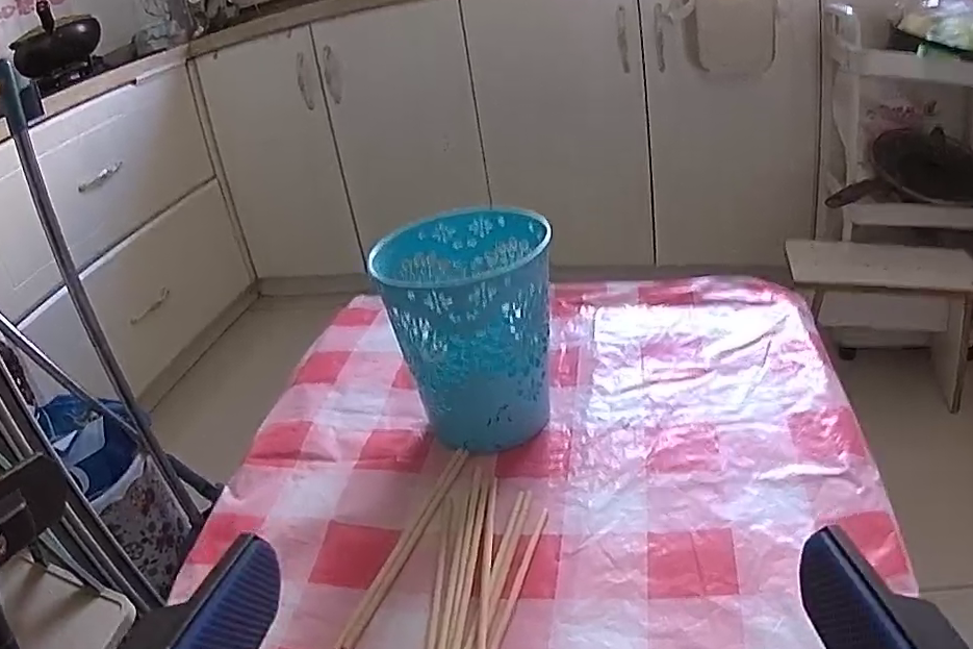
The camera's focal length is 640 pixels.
**Question:** please estimate depth for the small wooden stool seen at x=850, y=268
[A] 214.6 centimeters
[B] 47.9 centimeters
[C] 101.4 centimeters
[D] 454.2 centimeters
**Answer:** C

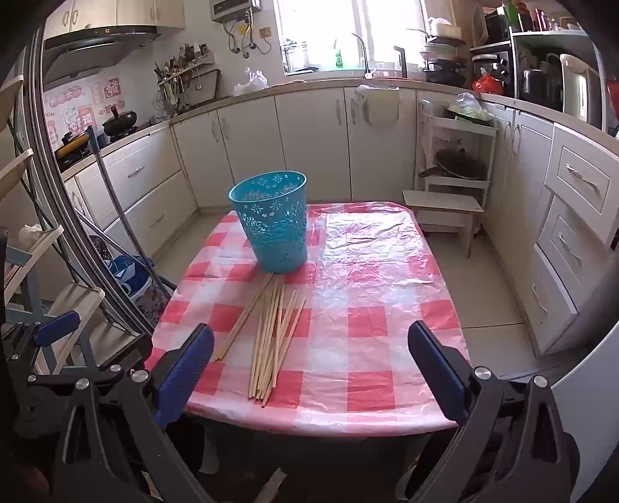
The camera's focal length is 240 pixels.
**Question:** please estimate depth for the basket seen at x=269, y=201
[A] 34.0 centimeters
[B] 17.8 centimeters
[C] 9.3 centimeters
**Answer:** A

